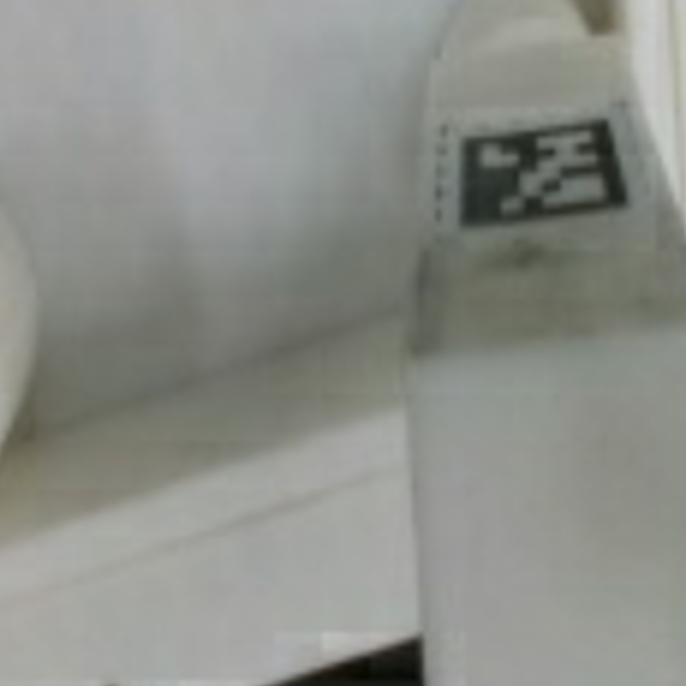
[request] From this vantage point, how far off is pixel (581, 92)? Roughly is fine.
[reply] In this image, the depth of pixel (581, 92) is roughly 13 cm.
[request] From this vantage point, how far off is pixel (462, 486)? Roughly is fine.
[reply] In this image, the depth of pixel (462, 486) is roughly 9 cm.
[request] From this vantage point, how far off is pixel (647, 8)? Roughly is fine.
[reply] In this image, the depth of pixel (647, 8) is roughly 15 cm.
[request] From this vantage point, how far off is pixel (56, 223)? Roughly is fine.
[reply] In this image, the depth of pixel (56, 223) is roughly 20 cm.
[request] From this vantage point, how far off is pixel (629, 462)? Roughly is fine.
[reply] In this image, the depth of pixel (629, 462) is roughly 9 cm.
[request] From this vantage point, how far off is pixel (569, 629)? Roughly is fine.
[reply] In this image, the depth of pixel (569, 629) is roughly 10 cm.
